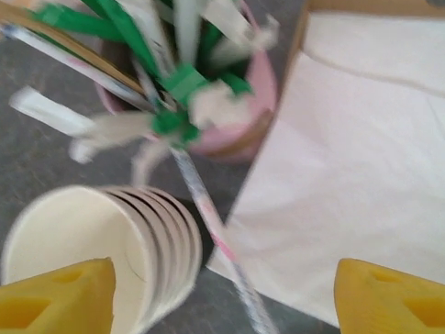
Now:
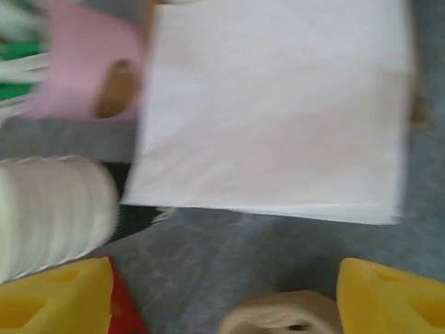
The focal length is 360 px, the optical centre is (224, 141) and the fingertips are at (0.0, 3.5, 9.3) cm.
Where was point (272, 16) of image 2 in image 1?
[422, 132]
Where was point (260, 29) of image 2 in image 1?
[403, 138]
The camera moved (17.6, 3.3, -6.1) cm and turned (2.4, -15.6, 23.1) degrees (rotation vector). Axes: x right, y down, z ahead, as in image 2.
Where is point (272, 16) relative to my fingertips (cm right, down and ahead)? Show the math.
Same point in image 1: (422, 132)
Lens distortion: small
Corrected for the turn = (422, 132) rotated by (-2.4, 15.6, -23.1) degrees = (549, 31)
Parallax in x = 549 - 272 = 277 px
Pixels from centre = 549 - 224 = 325 px
Depth = (focal length × move right - pixels from centre × move ahead) / parallax = (360 × 17.6 - 325 × (-6.1)) / 277 = (6336 - (-1982.5)) / 277 = 8318.5 / 277 = 30.0 cm
Right of the camera = (x - centre x) × depth / focal length = (272 - 224) × 30.0 / 360 = 4.0 cm
Down from the camera = (y - centre y) × depth / focal length = (16 - 141) × 30.0 / 360 = -10.4 cm
Offset = (right, down, depth) - fingertips = (4.0, -10.4, 30.0) - (0.0, 3.5, 9.3) = (4.0, -13.9, 20.7) cm
Would closing now pinch that exact spot? no
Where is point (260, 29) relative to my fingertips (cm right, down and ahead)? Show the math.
Same point in image 1: (403, 138)
Lens distortion: small
Corrected for the turn = (403, 138) rotated by (-2.4, 15.6, -23.1) degrees = (528, 48)
Parallax in x = 528 - 260 = 268 px
Pixels from centre = 528 - 224 = 304 px
Depth = (focal length × move right - pixels from centre × move ahead) / parallax = (360 × 17.6 - 304 × (-6.1)) / 268 = (6336 - (-1854.4)) / 268 = 8190.4 / 268 = 30.6 cm
Right of the camera = (x - centre x) × depth / focal length = (260 - 224) × 30.6 / 360 = 3.1 cm
Down from the camera = (y - centre y) × depth / focal length = (29 - 141) × 30.6 / 360 = -9.5 cm
Offset = (right, down, depth) - fingertips = (3.1, -9.5, 30.6) - (0.0, 3.5, 9.3) = (3.1, -13.0, 21.3) cm
Would closing now pinch that exact spot? no
